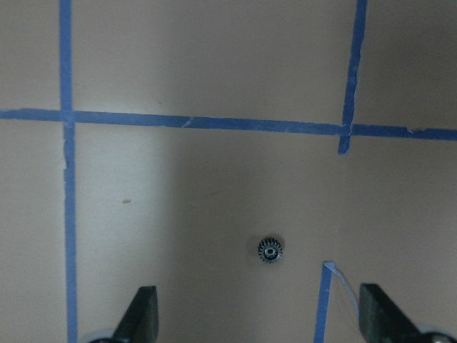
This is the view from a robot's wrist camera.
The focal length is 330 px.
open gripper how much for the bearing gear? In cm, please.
Roughly 2.3 cm
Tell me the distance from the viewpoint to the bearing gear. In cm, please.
Roughly 31.0 cm
